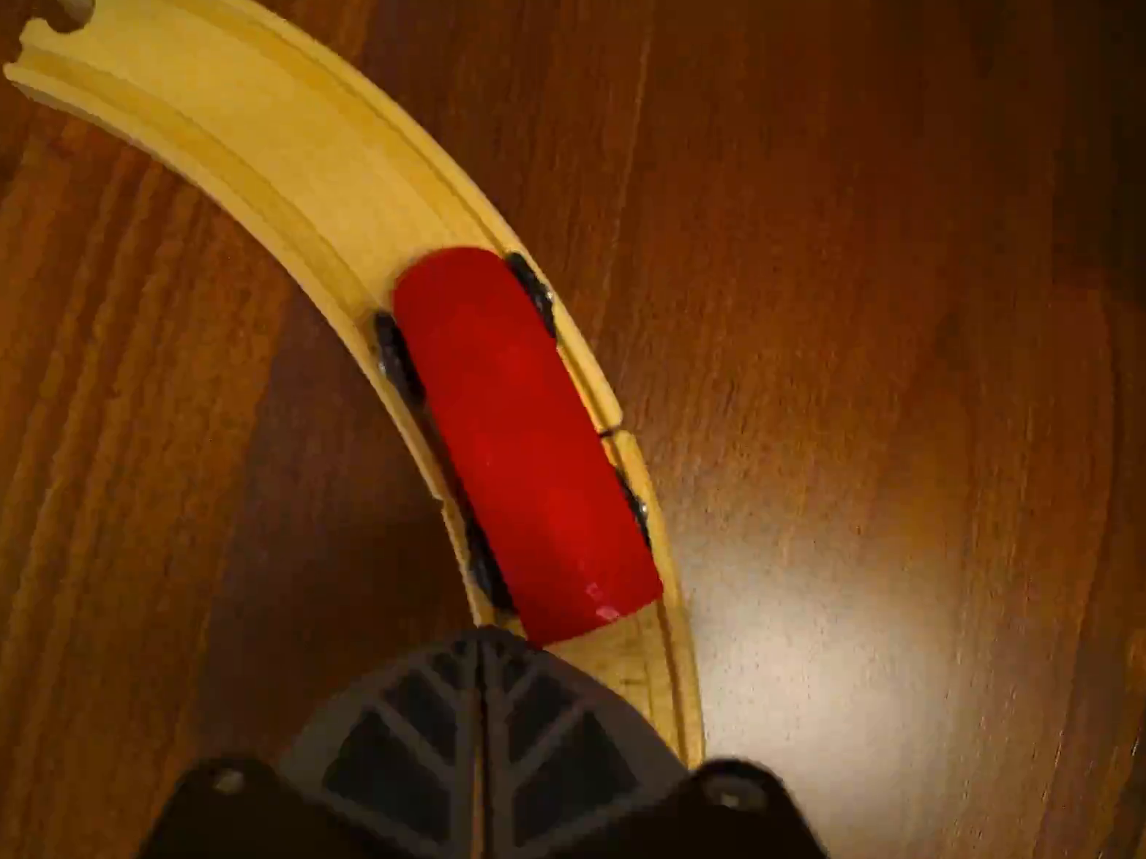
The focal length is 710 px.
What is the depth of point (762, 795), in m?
0.072
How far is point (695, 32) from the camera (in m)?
0.154
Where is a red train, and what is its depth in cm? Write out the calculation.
Pixel: (518, 438)
Edge pixels: (445, 249), (592, 629)
Size in the image = √((592 − 445)² + (629 − 249)²) = 407 px
Physical size ≈ 7.1 cm
Depth = focal length × physical size / size in the image = 710 × 7.1 / 407 = 12.4 cm
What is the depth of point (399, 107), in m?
0.154
